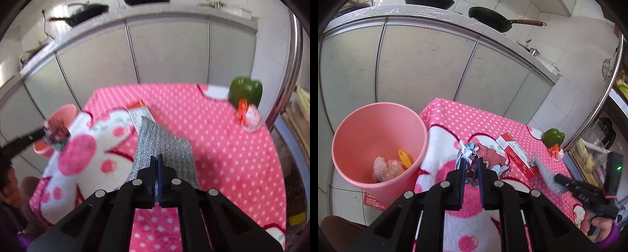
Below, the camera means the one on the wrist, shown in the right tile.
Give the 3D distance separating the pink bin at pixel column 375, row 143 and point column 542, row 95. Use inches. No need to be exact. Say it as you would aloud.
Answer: forty-three inches
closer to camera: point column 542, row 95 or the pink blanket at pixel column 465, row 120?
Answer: the pink blanket at pixel column 465, row 120
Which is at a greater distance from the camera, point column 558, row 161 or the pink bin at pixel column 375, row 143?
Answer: point column 558, row 161
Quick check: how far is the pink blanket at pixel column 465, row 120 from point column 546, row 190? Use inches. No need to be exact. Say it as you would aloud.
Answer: twelve inches
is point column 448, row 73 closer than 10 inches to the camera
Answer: no
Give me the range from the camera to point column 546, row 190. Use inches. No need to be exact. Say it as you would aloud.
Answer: ten inches
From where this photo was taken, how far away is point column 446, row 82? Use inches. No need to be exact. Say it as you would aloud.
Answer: twenty inches
